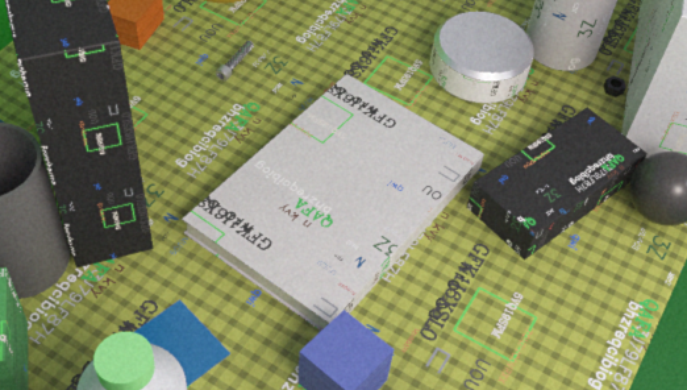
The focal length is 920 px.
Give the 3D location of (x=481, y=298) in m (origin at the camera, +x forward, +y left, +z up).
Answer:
(0.659, -0.098, -0.074)

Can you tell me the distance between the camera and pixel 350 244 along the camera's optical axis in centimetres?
65.9

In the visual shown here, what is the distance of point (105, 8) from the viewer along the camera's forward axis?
0.524 metres

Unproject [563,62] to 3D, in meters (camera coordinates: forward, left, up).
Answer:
(0.797, -0.191, 0.115)

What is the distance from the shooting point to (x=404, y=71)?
799 millimetres

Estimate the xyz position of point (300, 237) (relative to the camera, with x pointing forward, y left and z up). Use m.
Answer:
(0.660, 0.031, -0.031)

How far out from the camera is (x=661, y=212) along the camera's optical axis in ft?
2.230

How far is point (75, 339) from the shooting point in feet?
2.025

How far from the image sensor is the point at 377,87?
784 millimetres

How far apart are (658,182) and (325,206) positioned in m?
0.245

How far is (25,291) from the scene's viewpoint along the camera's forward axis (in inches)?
24.75

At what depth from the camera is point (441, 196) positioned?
692mm

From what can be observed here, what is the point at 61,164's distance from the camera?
1.855 ft
